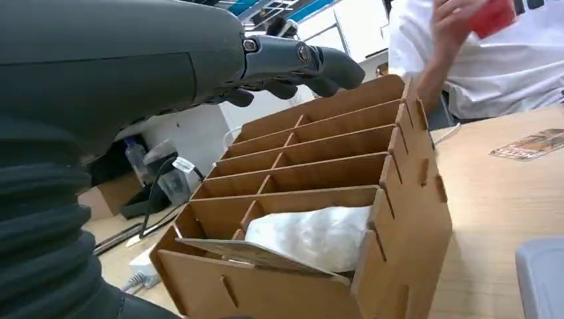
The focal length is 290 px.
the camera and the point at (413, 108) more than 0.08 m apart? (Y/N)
Y

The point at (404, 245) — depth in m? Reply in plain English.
0.158 m or so.

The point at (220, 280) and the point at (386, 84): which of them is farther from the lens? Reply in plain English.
The point at (386, 84), it's more distant.

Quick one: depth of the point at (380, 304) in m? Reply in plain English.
0.130 m, roughly.

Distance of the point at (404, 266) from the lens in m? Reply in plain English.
Approximately 0.155 m.

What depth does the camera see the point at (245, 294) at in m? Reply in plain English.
0.167 m.

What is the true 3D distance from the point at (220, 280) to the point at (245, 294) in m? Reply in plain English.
I'd say 0.019 m.

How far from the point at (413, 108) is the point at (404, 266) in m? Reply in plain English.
Around 0.108 m, point to point.

